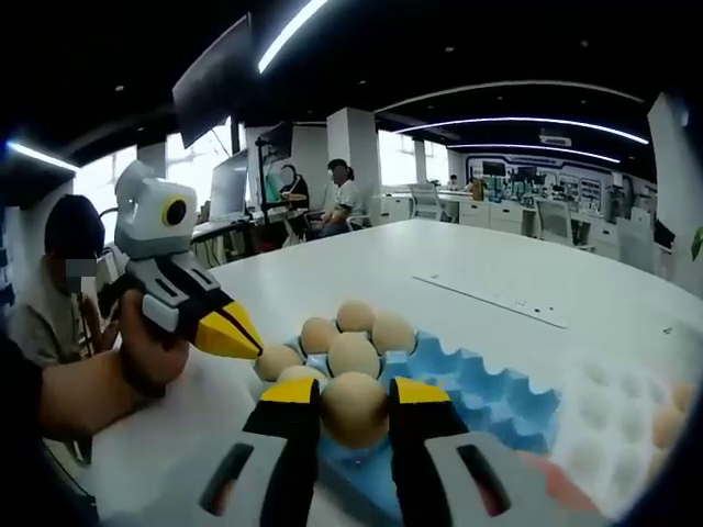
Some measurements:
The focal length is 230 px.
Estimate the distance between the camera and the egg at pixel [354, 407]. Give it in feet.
0.3
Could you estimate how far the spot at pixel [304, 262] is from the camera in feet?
1.9
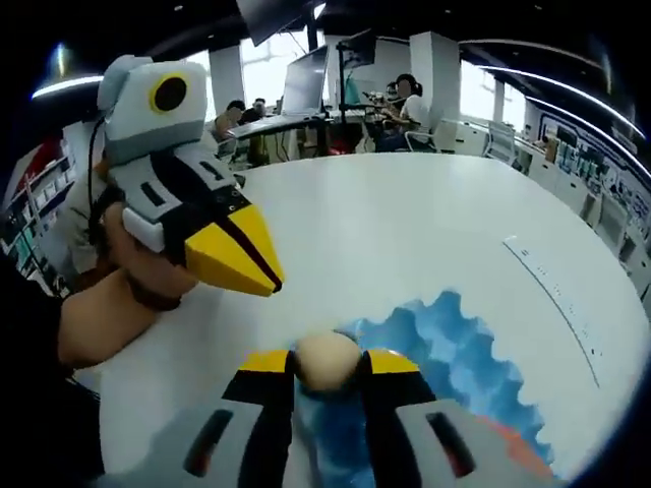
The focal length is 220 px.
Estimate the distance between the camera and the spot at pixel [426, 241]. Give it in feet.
0.8
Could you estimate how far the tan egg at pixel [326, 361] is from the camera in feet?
0.3
